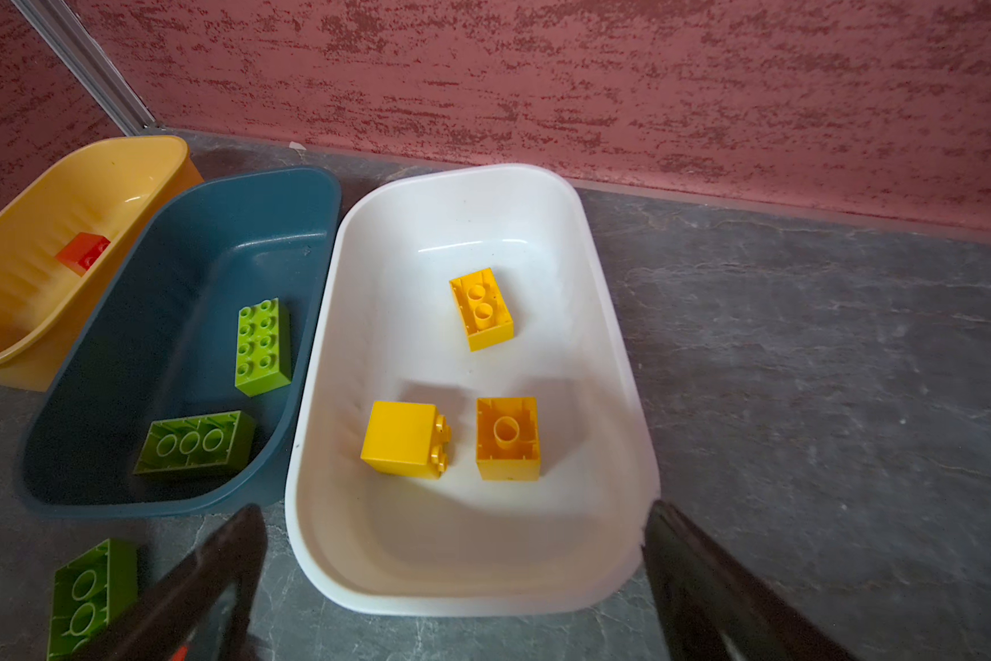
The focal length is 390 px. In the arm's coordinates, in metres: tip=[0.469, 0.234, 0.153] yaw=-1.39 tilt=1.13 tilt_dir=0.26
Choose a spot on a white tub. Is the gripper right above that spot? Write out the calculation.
White tub: pixel (470, 564)
Going straight down, the gripper lands at: (489, 578)
Offset right in the picture ~ -0.010 m
Offset up in the picture ~ 0.006 m
Picture right, in the arm's axes = (cos(yaw), sin(yaw)) = (cos(-1.39), sin(-1.39)) = (0.180, -0.984)
Picture up, in the arm's axes = (-sin(yaw), cos(yaw)) = (0.984, 0.180)
Move = offset right * picture right + offset up * picture up = -0.010 * (0.180, -0.984) + 0.006 * (0.984, 0.180) = (0.004, 0.011) m
Goal = tip + move = (0.469, 0.234) + (0.004, 0.011) = (0.473, 0.245) m
Length of the move = sqrt(0.004**2 + 0.011**2) = 0.012 m
Lined up (within 0.02 m)? 0.012 < 0.02, so yes
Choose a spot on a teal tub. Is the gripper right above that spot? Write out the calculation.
Teal tub: pixel (174, 331)
Going straight down, the gripper lands at: (489, 578)
Offset right in the picture ~ -0.244 m
Offset up in the picture ~ 0.161 m
Picture right, in the arm's axes = (cos(yaw), sin(yaw)) = (cos(-1.39), sin(-1.39)) = (0.180, -0.984)
Picture up, in the arm's axes = (-sin(yaw), cos(yaw)) = (0.984, 0.180)
Move = offset right * picture right + offset up * picture up = -0.244 * (0.180, -0.984) + 0.161 * (0.984, 0.180) = (0.115, 0.269) m
Goal = tip + move = (0.469, 0.234) + (0.115, 0.269) = (0.584, 0.503) m
Length of the move = sqrt(0.115**2 + 0.269**2) = 0.293 m
Lined up (within 0.02 m)? 0.293 >= 0.02, so no
